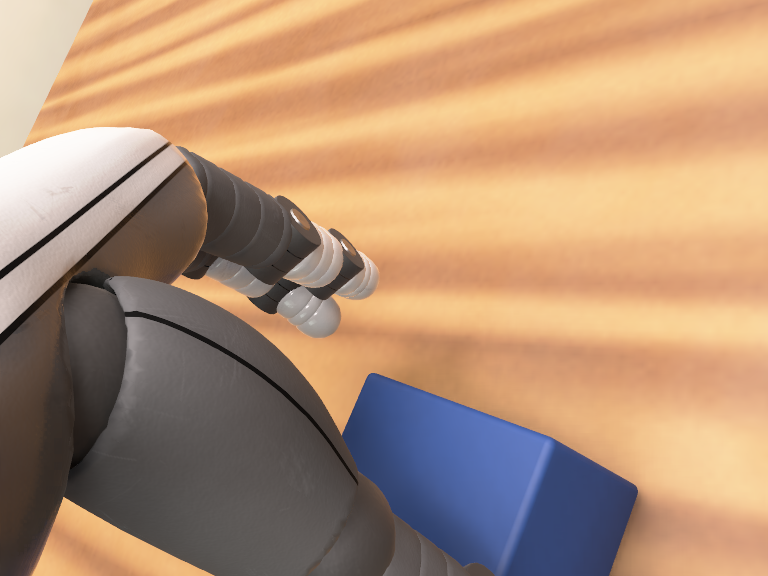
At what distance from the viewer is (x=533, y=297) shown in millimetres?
232

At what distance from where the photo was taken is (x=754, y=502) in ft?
0.555

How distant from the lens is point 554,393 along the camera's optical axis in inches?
8.41

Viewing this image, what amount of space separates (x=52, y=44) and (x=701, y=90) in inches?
26.83

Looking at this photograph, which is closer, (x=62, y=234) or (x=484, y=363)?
(x=62, y=234)

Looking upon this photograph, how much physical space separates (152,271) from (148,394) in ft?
0.100

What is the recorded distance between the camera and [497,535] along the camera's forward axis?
152 mm

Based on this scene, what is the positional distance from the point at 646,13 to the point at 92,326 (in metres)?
0.233

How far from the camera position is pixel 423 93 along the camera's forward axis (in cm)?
31.2

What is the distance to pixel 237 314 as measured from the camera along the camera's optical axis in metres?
0.332

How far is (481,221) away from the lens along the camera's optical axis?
0.260 m

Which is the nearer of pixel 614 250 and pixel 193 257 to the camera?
pixel 193 257

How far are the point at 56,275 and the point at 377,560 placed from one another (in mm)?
58

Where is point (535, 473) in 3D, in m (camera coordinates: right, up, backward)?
(0.032, -0.039, -0.152)

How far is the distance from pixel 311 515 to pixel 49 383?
3.9cm

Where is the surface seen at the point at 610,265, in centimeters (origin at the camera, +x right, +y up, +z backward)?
(6.9, 0.7, -21.9)

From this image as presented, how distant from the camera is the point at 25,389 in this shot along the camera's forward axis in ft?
0.221

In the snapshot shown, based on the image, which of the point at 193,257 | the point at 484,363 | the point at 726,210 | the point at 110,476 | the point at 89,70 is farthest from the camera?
the point at 89,70

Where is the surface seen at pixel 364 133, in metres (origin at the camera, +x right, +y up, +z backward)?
(-0.009, 0.070, -0.328)

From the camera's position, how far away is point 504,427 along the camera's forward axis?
16.1cm

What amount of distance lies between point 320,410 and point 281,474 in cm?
1.2

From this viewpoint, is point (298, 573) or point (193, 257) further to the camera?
point (193, 257)

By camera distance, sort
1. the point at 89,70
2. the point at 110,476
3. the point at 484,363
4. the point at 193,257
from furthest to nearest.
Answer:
the point at 89,70 → the point at 484,363 → the point at 193,257 → the point at 110,476
